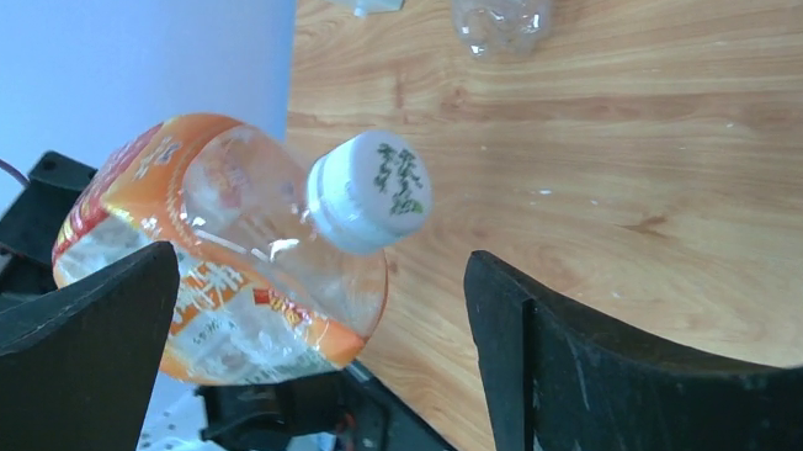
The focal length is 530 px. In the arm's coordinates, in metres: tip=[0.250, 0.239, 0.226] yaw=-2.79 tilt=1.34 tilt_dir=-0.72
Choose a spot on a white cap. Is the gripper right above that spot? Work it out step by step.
White cap: at (370, 187)
Going straight down, the gripper lands at: (749, 257)
Gap right in the image: about 0.014 m (measured in the arm's xy plane; from this camera angle, the point appears left of the landing spot)
Gap up in the image: about 0.017 m
Image right, in the arm's axes = (cos(yaw), sin(yaw)) = (cos(-2.79), sin(-2.79)) = (-0.939, -0.344)
Image up, in the arm's axes = (-sin(yaw), cos(yaw)) = (0.344, -0.939)
Move = gap right * image right + gap up * image up = 0.014 * (-0.939, -0.344) + 0.017 * (0.344, -0.939) = (-0.007, -0.021) m
Target = tip + move = (0.250, 0.239) + (-0.007, -0.021) = (0.243, 0.218) m
Length of the move = sqrt((-0.007)^2 + (-0.021)^2) = 0.022 m
Lined up (within 0.02 m)? 0.022 >= 0.02, so no
